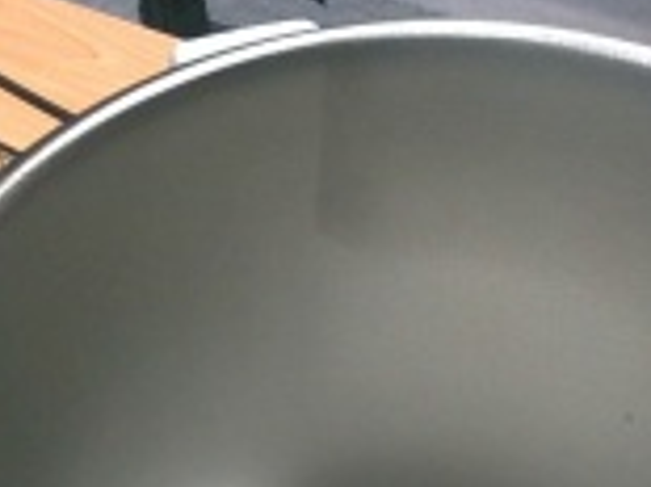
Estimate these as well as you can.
Prompt: Between the point at (35, 69) and the point at (527, 447), which is further from where the shot was taken?
Response: the point at (35, 69)

Prompt: If you measured straight from the point at (527, 447) to the point at (333, 270) with a ruler, what would you get? Round it. Write numbers in words.
Response: three centimetres

Prompt: Which of these two is further from the camera: the point at (56, 10), the point at (279, 434)?
Response: the point at (56, 10)

Prompt: Estimate the distance between the camera and the point at (459, 304). Round it. Write numbers in words.
Response: eleven centimetres

Prompt: What's the depth of the point at (556, 300) in this frame? Round it. Write numbers in words.
Response: ten centimetres

